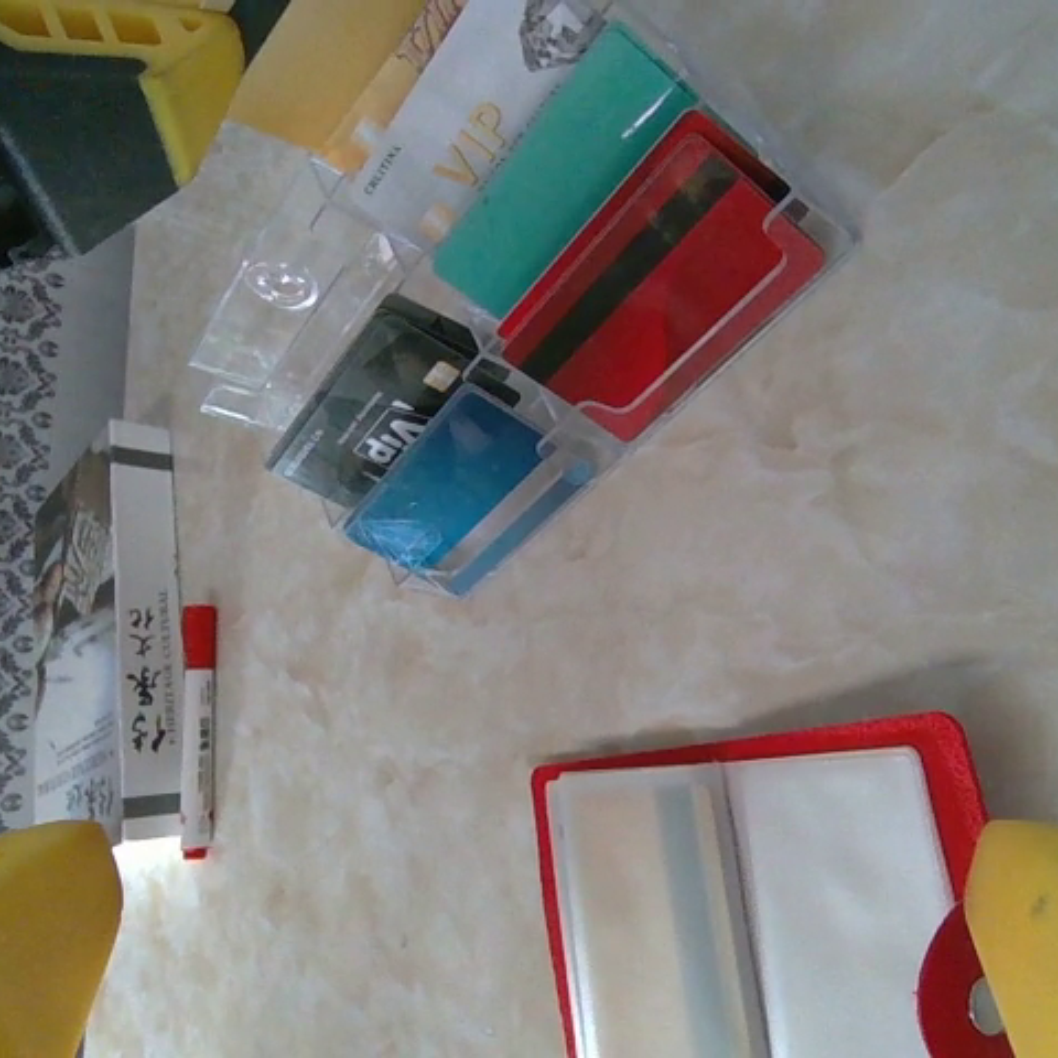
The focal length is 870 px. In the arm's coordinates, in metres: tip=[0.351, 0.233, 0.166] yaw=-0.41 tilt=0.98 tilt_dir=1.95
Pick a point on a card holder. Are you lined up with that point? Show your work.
Card holder: at (805, 849)
Spot straight below the gripper: (1036, 768)
Offset right in the image ≈ -0.052 m
Offset up in the image ≈ -0.023 m
Image right, in the arm's axes = (cos(yaw), sin(yaw)) = (cos(-0.41), sin(-0.41)) = (0.917, -0.399)
Image up, in the arm's axes = (-sin(yaw), cos(yaw)) = (0.399, 0.917)
Move = offset right × image right + offset up × image up = -0.052 × (0.917, -0.399) + (-0.023) × (0.399, 0.917) = (-0.057, 0.000) m
New position = tip + move = (0.351, 0.233) + (-0.057, 0.000) = (0.294, 0.233) m
Distance to move = √((-0.057)² + 0.000²) = 0.057 m
Lined up (within 0.02 m)? 0.057 ≥ 0.02, so no
